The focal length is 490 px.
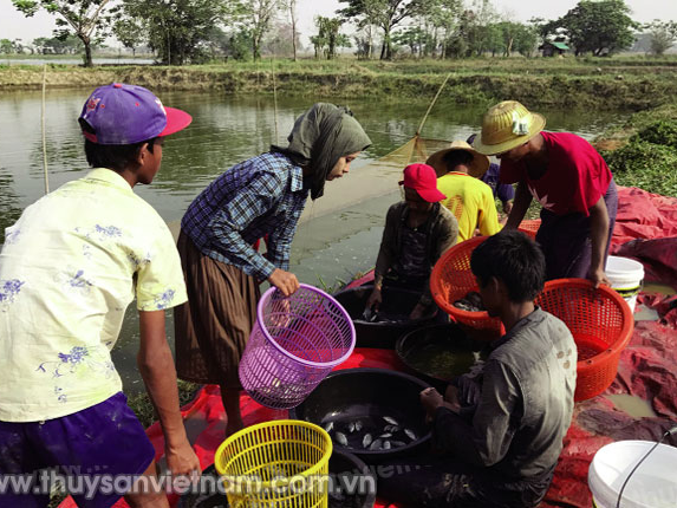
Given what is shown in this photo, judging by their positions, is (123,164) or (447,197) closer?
(123,164)

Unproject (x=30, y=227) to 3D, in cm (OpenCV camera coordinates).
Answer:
(-78, -7, 122)

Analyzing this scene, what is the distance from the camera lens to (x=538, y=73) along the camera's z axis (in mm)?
28125

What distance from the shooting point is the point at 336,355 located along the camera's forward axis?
223 cm

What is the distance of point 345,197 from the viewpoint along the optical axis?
312 inches

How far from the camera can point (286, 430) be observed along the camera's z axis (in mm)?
1857

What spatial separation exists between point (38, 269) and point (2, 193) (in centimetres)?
978

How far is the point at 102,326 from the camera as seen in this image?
133 cm

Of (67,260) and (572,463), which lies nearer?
(67,260)

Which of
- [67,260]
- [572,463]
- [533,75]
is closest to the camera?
[67,260]

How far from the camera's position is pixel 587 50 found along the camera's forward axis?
157ft

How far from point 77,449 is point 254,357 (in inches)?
29.3

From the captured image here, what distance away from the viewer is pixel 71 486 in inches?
51.8

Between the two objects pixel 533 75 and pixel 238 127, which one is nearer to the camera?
pixel 238 127

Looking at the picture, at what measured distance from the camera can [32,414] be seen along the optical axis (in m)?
1.22

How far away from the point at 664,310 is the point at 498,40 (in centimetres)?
5430

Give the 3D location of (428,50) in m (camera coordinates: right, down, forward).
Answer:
(8.88, -20.18, 48.53)

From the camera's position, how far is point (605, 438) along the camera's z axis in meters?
2.33

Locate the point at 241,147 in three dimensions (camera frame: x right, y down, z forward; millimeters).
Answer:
(-2722, -3002, 13691)

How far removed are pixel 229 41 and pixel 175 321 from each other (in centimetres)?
5154

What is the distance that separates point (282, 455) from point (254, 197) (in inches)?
40.7

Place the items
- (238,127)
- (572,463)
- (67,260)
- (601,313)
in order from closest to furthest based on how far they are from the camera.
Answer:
(67,260)
(572,463)
(601,313)
(238,127)

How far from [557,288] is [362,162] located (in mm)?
9233
